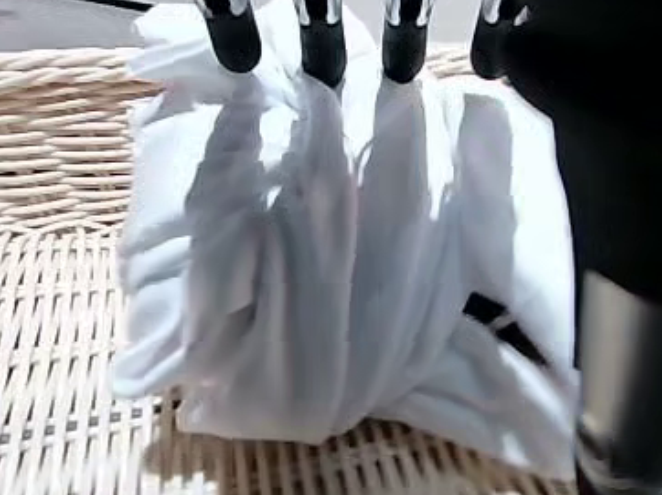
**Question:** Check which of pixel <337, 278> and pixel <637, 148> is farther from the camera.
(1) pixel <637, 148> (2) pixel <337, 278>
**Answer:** 2

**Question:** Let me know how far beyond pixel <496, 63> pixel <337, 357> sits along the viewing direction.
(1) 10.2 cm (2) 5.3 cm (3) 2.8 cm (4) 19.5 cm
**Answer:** 3

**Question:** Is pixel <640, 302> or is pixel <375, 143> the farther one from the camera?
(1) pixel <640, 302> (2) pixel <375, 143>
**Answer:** 2

